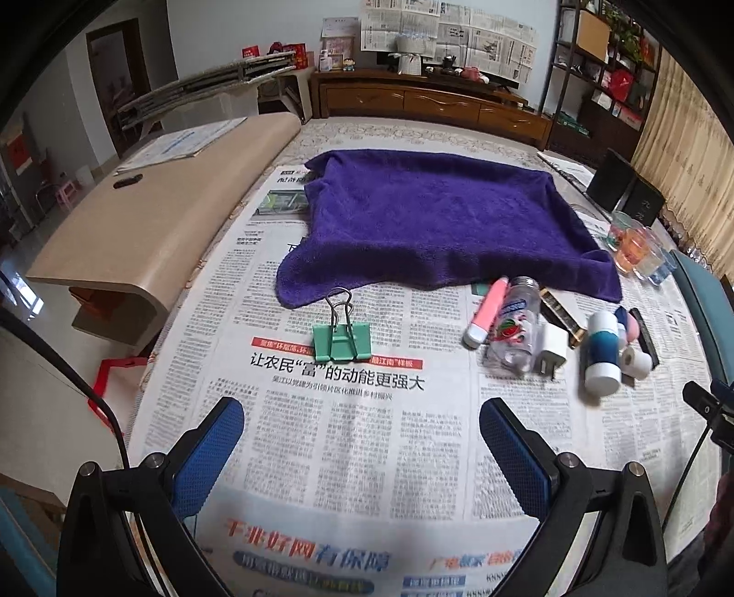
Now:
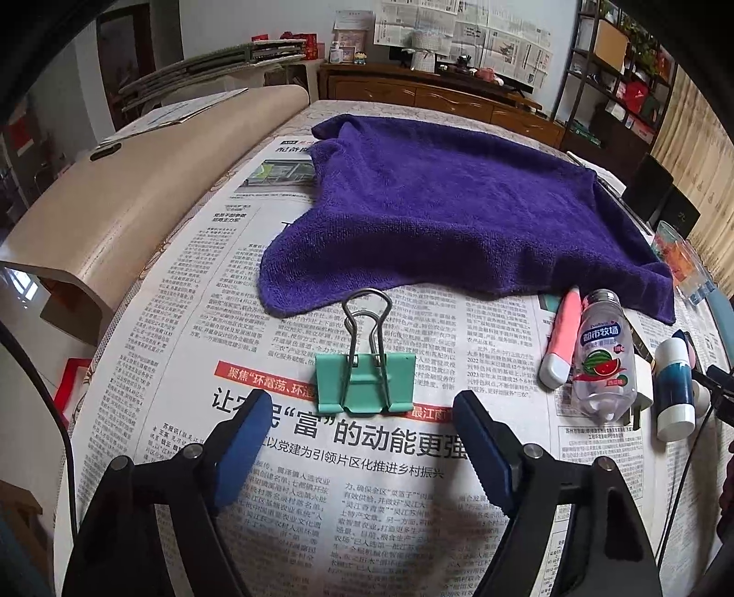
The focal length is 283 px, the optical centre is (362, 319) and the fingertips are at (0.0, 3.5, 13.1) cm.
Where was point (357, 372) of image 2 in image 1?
[336, 335]
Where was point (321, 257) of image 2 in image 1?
[315, 270]
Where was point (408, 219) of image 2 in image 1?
[368, 242]
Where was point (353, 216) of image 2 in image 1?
[334, 243]
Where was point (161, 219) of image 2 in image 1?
[196, 243]
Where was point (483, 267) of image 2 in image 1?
[421, 269]
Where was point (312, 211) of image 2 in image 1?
[307, 239]
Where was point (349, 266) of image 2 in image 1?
[334, 274]
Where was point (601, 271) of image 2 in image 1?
[523, 263]
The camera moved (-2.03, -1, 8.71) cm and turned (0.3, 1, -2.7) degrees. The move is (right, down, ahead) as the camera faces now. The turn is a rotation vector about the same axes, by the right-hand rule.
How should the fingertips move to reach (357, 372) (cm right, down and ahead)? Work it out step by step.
In image 1: (336, 335)
Lens distortion: small
Without the rotation = (336, 335) rotated by (-0.3, -1, 2.7) degrees = (330, 335)
Parallax in y = 335 − 372 = -37 px
Pixels from centre = 335 − 319 = 16 px
Depth = (focal length × move down − pixels from centre × move ahead) / parallax = (283 × (-1) − 16 × 8.71) / (-37) = (-283 − 139.36) / (-37) = -422.36 / (-37) = 11.4 cm
Right of the camera = (x − centre x) × depth / focal length = (357 − 362) × 11.4 / 283 = -0.2 cm
Down from the camera = (y − centre y) × depth / focal length = (372 − 319) × 11.4 / 283 = 2.1 cm
Offset = (right, down, depth) − fingertips = (-0.2, 2.1, 11.4) − (0.0, 3.5, 13.1) = (-0.2, -1.4, -1.7) cm
Is that point where the fingertips would close? maybe
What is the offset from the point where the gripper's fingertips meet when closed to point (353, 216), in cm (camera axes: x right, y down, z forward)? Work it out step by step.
In image 1: (334, 243)
Lens distortion: small
Without the rotation = (334, 243) rotated by (-0.3, -1, 2.7) degrees = (333, 243)
Parallax in y = 243 − 216 = 27 px
Pixels from centre = 243 − 319 = -76 px
Depth = (focal length × move down − pixels from centre × move ahead) / parallax = (283 × (-1) − (-76) × 8.71) / 27 = (-283 − (-661.96)) / 27 = 378.96 / 27 = 14.0 cm
Right of the camera ≈ -0.5 cm
Down from the camera ≈ -5.4 cm
Offset = (right, down, depth) − fingertips = (-0.5, -5.4, 14.0) − (0.0, 3.5, 13.1) = (-0.5, -8.9, 0.9) cm
Is that point where the fingertips would close? no
